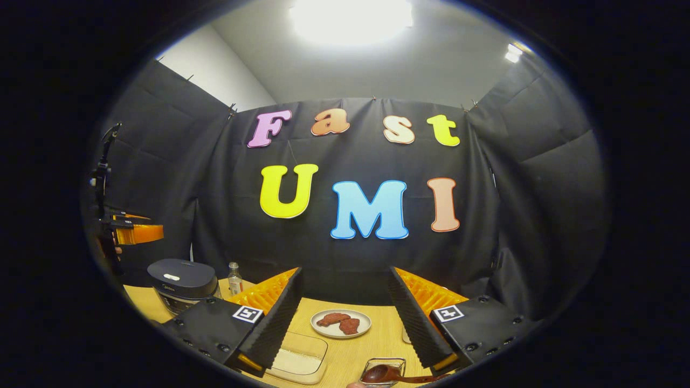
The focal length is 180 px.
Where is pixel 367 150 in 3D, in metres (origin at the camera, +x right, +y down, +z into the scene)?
(0.104, -0.281, 0.862)

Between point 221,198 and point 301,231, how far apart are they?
0.573 meters

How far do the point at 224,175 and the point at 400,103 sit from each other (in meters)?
1.276

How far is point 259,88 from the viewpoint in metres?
1.772

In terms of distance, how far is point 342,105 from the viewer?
0.971m

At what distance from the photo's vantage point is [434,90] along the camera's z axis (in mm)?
1587

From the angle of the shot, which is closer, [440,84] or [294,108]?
[294,108]

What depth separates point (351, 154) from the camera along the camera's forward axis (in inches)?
33.86

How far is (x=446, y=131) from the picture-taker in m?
0.881

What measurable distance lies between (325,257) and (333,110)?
3.171ft

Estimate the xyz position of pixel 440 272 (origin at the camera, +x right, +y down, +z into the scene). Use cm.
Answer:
(45.1, 41.0, 67.6)

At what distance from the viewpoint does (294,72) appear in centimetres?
161.0

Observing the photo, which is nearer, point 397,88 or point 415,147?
point 415,147

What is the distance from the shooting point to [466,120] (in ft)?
2.927

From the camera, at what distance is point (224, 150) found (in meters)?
0.892

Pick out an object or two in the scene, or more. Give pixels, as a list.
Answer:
- wooden spoon (393, 374)

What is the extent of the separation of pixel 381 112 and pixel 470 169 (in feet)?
2.195
